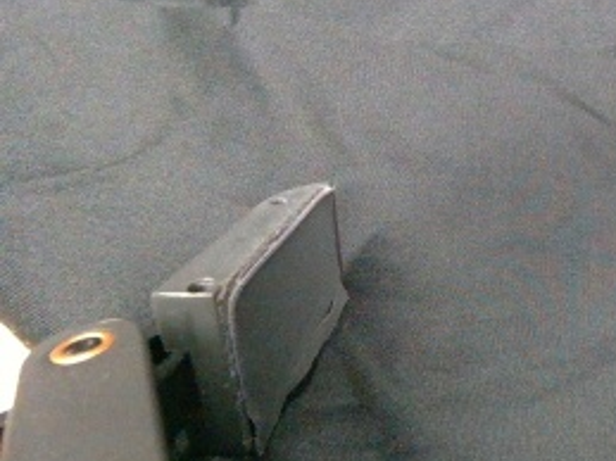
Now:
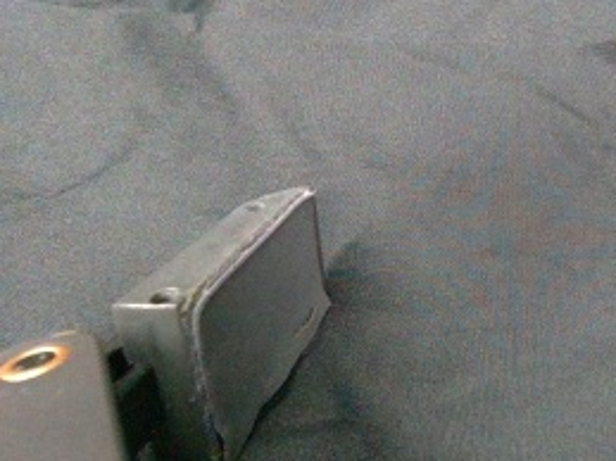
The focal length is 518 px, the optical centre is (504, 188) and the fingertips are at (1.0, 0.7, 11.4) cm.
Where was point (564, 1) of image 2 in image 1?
[590, 5]
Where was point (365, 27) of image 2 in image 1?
[394, 25]
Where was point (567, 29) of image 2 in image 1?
[591, 32]
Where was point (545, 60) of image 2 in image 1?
[568, 62]
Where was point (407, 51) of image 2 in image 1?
[434, 49]
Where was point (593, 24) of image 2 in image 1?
out of view
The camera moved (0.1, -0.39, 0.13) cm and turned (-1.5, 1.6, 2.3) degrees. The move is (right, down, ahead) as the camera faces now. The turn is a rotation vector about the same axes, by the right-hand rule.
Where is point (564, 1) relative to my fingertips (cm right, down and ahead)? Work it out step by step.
Match in image 1: (590, 5)
Lens distortion: small
Corrected for the turn = (590, 5) rotated by (1.5, -1.6, -2.3) degrees = (568, -13)
Shift in y = -13 - 1 = -14 px
Pixels from centre = -13 - 188 = -201 px
Depth = (focal length * move down - pixels from centre * move ahead) / shift = (518 * (-0.39) - (-201) * 0.13) / (-14) = (-202.02 - (-26.13)) / (-14) = -175.89 / (-14) = 12.6 cm
Right of the camera = (x - centre x) * depth / focal length = (564 - 504) * 12.6 / 518 = 1.5 cm
Down from the camera = (y - centre y) * depth / focal length = (1 - 188) * 12.6 / 518 = -4.5 cm
From the fingertips = (right, down, depth) - fingertips = (1.5, -4.5, 12.6) - (1.0, 0.7, 11.4) = (0.5, -5.2, 1.2) cm
If I closed now, would that point be between the fingertips? no
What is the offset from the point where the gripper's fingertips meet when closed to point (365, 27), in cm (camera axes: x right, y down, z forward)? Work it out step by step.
Match in image 1: (394, 25)
Lens distortion: small
Corrected for the turn = (394, 25) rotated by (1.5, -1.6, -2.3) degrees = (371, 14)
Shift in y = 14 - 27 = -13 px
Pixels from centre = 14 - 188 = -174 px
Depth = (focal length * move down - pixels from centre * move ahead) / shift = (518 * (-0.39) - (-174) * 0.13) / (-13) = (-202.02 - (-22.62)) / (-13) = -179.4 / (-13) = 13.8 cm
Right of the camera = (x - centre x) * depth / focal length = (365 - 504) * 13.8 / 518 = -3.7 cm
Down from the camera = (y - centre y) * depth / focal length = (27 - 188) * 13.8 / 518 = -4.3 cm
From the fingertips = (right, down, depth) - fingertips = (-3.7, -4.3, 13.8) - (1.0, 0.7, 11.4) = (-4.7, -5.0, 2.4) cm
If I closed now, would that point be between the fingertips? no
